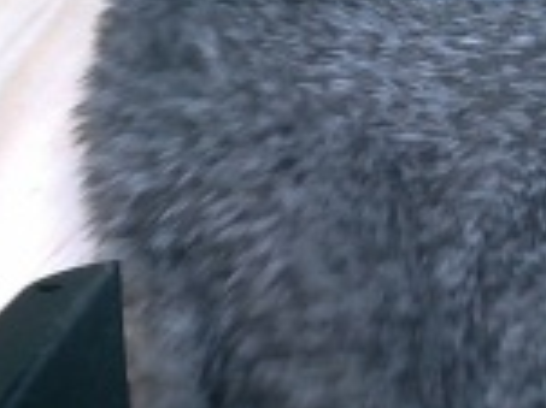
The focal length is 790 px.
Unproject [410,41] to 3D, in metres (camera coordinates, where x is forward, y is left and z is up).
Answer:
(0.190, -0.033, 0.039)

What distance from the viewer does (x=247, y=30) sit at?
0.619 ft

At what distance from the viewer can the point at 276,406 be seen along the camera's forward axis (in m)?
0.13

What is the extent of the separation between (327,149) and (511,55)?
54 mm

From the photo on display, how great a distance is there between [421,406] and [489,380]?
0.047ft

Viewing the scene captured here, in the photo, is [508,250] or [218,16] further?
[218,16]

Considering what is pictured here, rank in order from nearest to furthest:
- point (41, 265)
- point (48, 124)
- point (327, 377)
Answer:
point (327, 377)
point (41, 265)
point (48, 124)

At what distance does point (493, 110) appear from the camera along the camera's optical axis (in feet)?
0.57

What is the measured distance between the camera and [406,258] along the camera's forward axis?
152 millimetres

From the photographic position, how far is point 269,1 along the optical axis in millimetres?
194

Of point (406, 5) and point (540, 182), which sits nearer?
point (540, 182)

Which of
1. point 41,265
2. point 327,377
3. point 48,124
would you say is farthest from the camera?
point 48,124

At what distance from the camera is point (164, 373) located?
5.15 inches

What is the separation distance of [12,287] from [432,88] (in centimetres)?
10.0

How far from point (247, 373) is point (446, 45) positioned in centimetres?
9.7

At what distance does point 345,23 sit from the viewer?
19.3 cm

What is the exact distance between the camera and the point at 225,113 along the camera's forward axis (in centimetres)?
17.4

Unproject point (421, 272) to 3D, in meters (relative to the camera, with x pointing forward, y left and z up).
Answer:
(0.150, -0.029, -0.013)

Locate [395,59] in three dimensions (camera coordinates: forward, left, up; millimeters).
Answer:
(186, -29, 34)

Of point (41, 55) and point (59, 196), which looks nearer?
point (59, 196)

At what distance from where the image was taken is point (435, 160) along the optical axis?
16.6 cm

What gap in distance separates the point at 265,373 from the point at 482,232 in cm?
5.3

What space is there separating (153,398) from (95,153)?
64 millimetres
